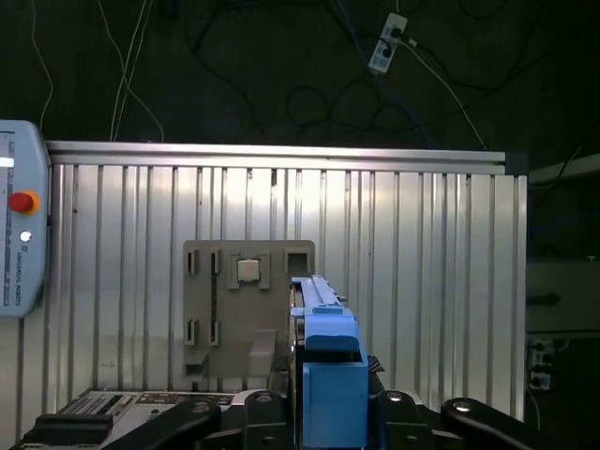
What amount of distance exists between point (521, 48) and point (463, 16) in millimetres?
263

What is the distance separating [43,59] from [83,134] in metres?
0.336

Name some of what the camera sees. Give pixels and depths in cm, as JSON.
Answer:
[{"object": "disk", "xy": [328, 350], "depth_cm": 12.1}, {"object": "teach pendant", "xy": [17, 226], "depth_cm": 54.8}, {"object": "slatted table", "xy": [422, 282], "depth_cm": 60.1}]

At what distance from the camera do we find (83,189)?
592 millimetres

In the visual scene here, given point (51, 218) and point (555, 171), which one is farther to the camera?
point (555, 171)

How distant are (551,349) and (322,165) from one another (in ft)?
4.458

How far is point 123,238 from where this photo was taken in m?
0.592

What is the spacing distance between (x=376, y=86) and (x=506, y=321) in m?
1.097

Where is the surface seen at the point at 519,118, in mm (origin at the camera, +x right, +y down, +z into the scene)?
(873, -442, 1450)

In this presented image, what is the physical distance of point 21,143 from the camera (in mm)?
549

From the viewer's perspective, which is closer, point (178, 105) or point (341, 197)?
point (341, 197)

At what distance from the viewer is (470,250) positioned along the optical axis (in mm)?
605

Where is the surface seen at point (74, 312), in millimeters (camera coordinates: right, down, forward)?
(-358, 131, 588)

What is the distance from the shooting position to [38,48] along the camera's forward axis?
1.435 metres

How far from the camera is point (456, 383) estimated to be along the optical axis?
60.0 cm

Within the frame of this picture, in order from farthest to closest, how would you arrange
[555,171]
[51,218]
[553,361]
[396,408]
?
[553,361]
[555,171]
[51,218]
[396,408]

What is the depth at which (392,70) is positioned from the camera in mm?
1441

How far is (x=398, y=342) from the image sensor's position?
598 mm
